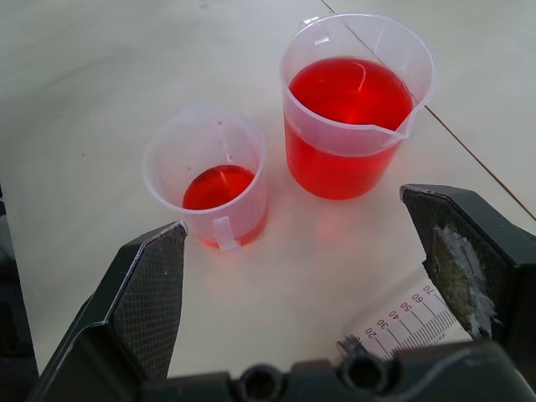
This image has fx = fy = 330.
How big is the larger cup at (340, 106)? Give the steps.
Real size ≈ 13.7 cm
Endpoints: (300, 183), (386, 18)
Size in the image = √((386 − 300)² + (183 − 18)²) = 186 px
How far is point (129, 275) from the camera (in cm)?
6.9
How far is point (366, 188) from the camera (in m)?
0.259
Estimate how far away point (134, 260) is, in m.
0.072
